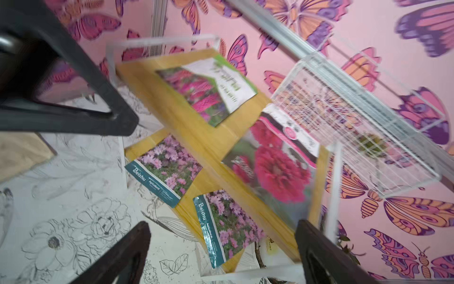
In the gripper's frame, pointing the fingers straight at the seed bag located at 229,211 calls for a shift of 1.1 cm right and 17.5 cm down.
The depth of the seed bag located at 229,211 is 32.0 cm.
